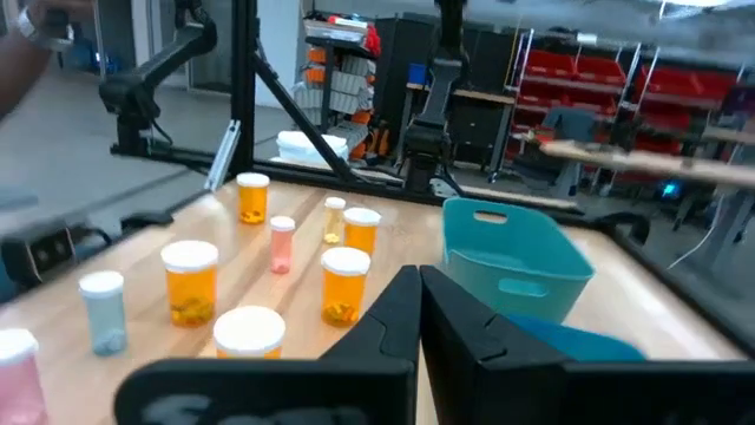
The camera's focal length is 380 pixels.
left-right and up-down from the tool axis to the white cap at pixel (250, 326) (cm): 10 to the left; 10 down
left or right from the gripper to the blue bin at pixel (585, 346): right
end effector to the blue bin at pixel (585, 346) axial (cm): 15
the pink bottle at pixel (281, 223) sideways correction (cm): 12 to the left
the blue bin at pixel (585, 346) vertical displacement from end effector boresight, wrist camera (cm): 15 down
approach-axis distance from the fingertips to the pink bottle at pixel (281, 223) (cm): 30
